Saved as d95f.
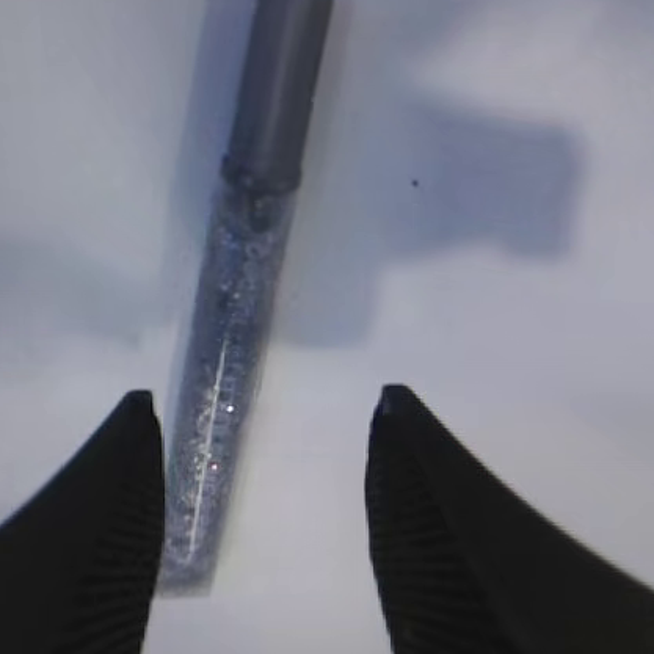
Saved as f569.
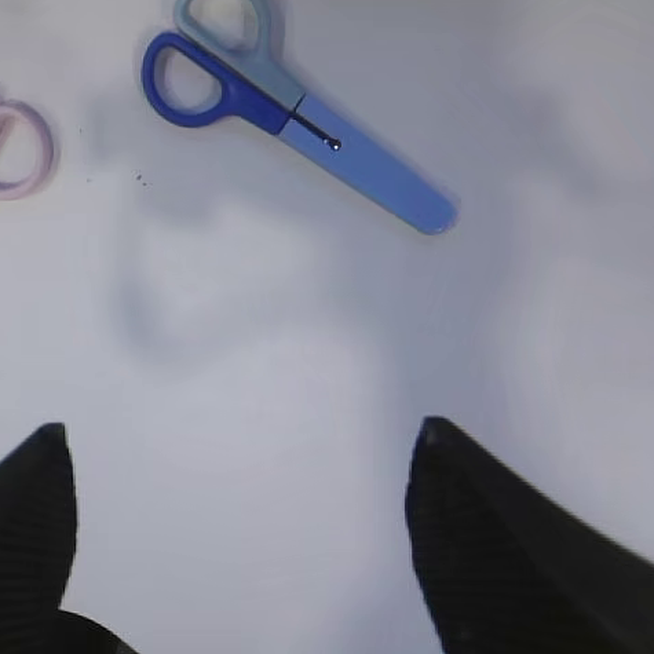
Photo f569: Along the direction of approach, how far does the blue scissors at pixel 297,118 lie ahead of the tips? 14.0 centimeters
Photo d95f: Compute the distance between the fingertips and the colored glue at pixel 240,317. 3.0 centimeters
